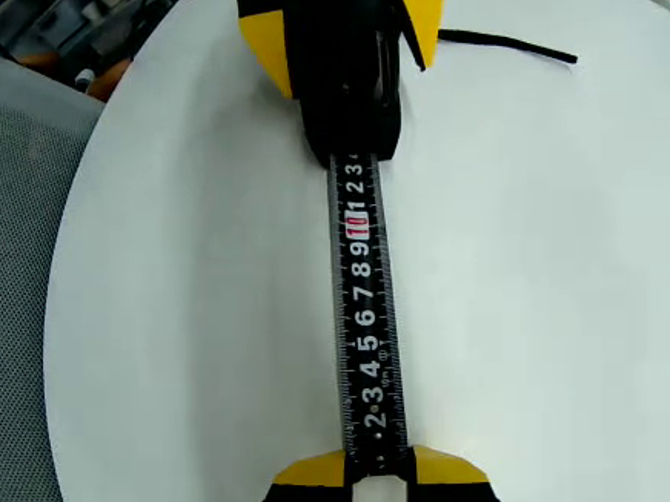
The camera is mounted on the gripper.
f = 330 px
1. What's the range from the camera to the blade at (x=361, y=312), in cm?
~12.5 cm
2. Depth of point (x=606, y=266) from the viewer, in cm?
~11.9 cm
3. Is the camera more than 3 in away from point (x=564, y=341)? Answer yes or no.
Yes
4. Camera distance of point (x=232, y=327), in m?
~0.144 m
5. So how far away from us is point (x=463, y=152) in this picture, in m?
~0.154 m
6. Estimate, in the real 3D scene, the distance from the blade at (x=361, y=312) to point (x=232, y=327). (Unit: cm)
~6.3 cm
